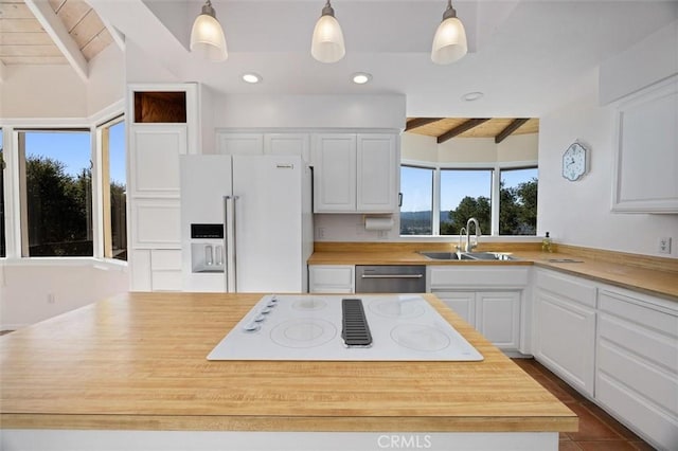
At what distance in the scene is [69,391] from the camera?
710 millimetres

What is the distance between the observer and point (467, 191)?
19.2ft

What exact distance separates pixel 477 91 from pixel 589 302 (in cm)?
197

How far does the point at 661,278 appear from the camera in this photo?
74.8 inches

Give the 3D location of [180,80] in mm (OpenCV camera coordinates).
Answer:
(-1426, -1302, 2695)

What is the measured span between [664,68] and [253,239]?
117 inches

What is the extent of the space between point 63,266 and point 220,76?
298 centimetres

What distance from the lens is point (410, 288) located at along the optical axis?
2.67m

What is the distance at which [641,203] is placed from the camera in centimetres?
197

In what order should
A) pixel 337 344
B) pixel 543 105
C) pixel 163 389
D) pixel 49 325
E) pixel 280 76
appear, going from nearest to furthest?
pixel 163 389 < pixel 337 344 < pixel 49 325 < pixel 280 76 < pixel 543 105

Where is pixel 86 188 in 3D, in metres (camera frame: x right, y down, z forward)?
(-2.96, -0.43, 3.50)

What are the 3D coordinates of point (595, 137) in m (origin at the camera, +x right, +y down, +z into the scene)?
(2.36, -0.81, 2.75)

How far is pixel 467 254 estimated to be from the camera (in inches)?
122

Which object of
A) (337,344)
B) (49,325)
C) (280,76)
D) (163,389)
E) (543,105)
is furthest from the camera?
(543,105)

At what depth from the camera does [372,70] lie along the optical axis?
249cm

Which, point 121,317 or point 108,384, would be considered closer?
point 108,384

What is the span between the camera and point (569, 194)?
3041mm

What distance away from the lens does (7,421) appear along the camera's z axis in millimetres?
636

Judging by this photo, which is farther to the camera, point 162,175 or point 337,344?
point 162,175

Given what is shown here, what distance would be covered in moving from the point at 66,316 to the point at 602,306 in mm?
2893

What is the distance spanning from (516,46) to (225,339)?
8.31ft

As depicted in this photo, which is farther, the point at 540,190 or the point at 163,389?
the point at 540,190

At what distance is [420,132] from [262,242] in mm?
4442
